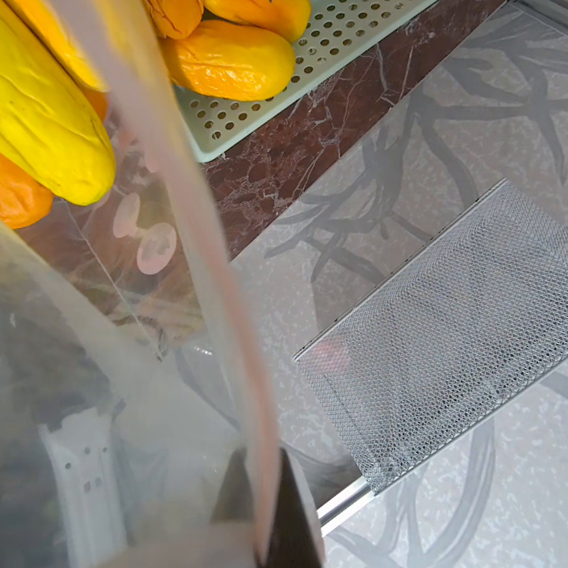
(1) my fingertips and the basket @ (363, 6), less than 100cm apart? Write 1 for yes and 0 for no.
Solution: 1
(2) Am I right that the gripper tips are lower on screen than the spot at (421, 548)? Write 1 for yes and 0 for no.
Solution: 0
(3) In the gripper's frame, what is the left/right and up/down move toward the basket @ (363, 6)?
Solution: right by 10.1cm / up by 11.3cm
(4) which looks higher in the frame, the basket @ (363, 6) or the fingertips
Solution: the basket @ (363, 6)
